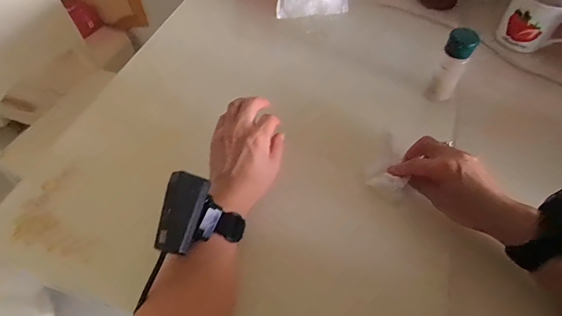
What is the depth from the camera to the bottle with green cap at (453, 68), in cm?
49.6
